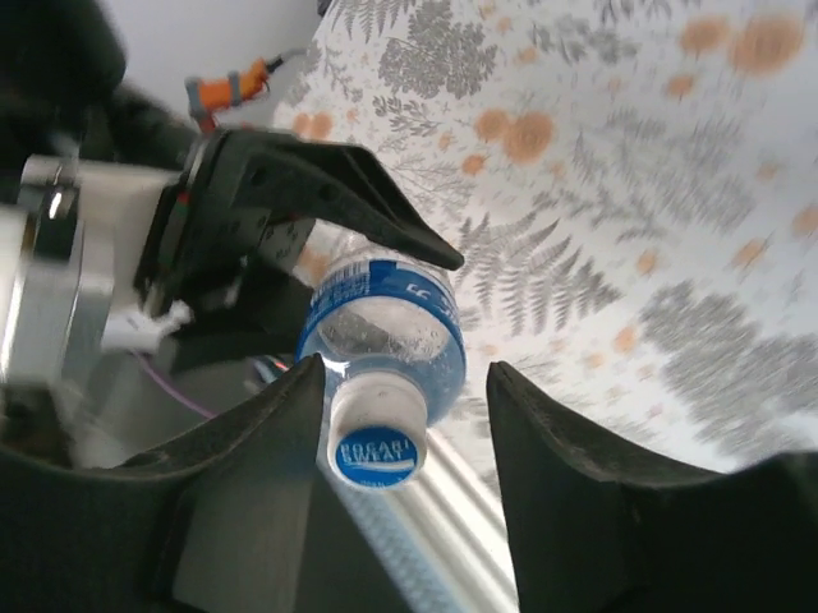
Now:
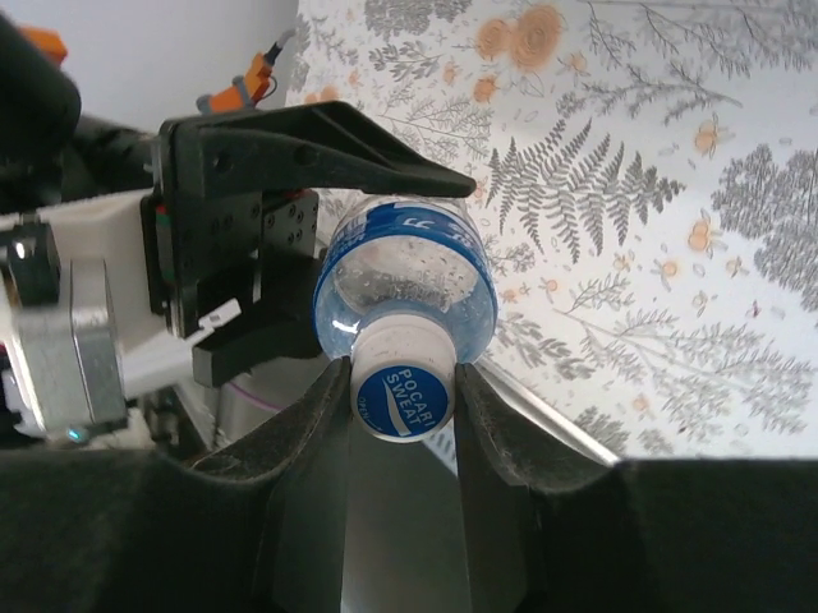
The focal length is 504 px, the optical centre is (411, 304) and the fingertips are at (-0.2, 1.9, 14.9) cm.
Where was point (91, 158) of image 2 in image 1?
[116, 123]
